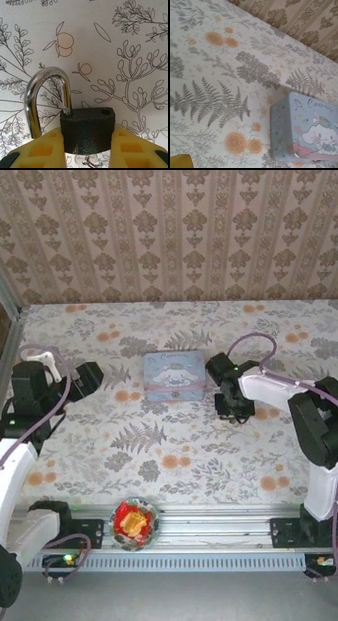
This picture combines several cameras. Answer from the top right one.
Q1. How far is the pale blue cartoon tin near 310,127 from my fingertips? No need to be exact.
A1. The separation between the fingertips and the pale blue cartoon tin near 310,127 measures 0.24 m.

